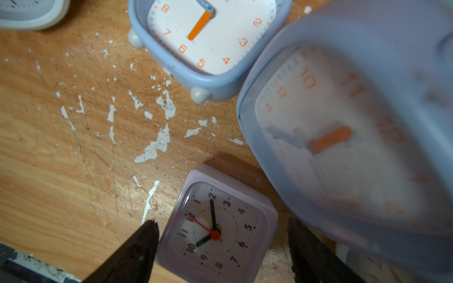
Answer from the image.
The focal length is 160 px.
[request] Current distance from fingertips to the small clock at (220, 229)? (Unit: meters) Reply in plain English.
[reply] The gap from the gripper tips to the small clock at (220, 229) is around 0.008 m.
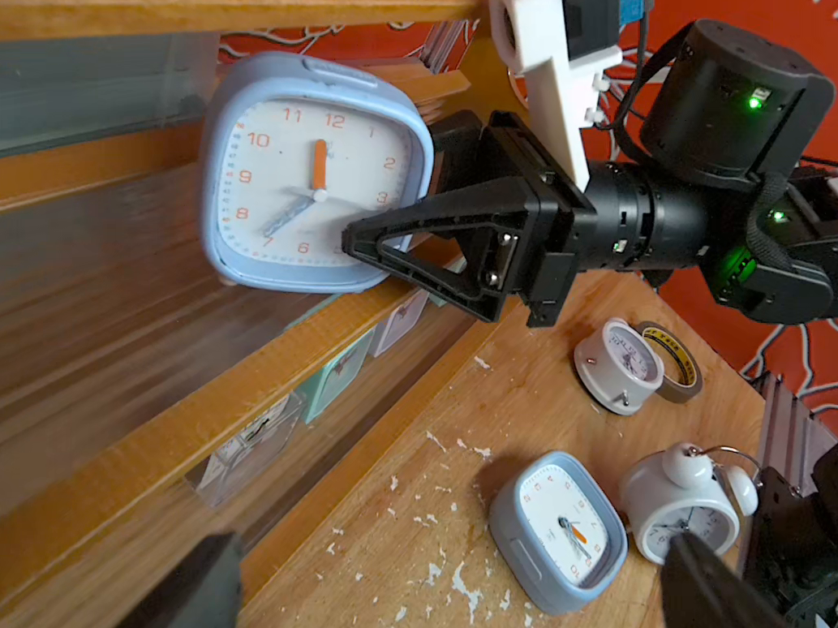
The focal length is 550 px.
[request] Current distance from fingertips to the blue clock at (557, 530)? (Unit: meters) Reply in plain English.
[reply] The gap from the gripper tips to the blue clock at (557, 530) is around 0.358 m.
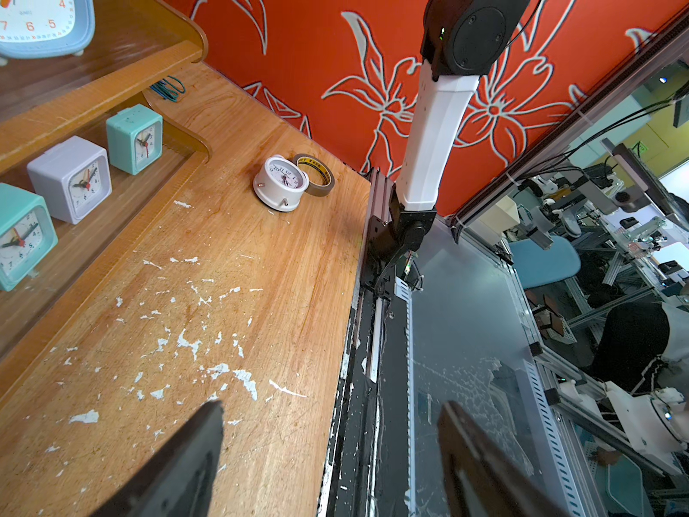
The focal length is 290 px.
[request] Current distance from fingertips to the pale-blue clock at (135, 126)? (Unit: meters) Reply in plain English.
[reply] The gap from the gripper tips to the pale-blue clock at (135, 126) is around 0.376 m.
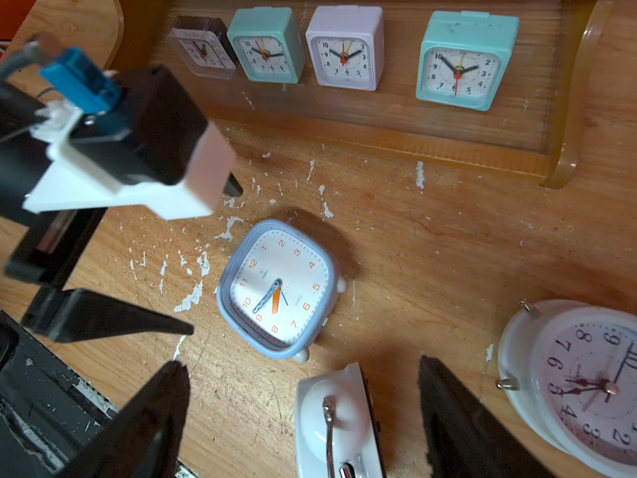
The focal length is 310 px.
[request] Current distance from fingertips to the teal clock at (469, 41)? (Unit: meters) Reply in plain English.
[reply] The gap from the gripper tips to the teal clock at (469, 41) is around 0.230 m.
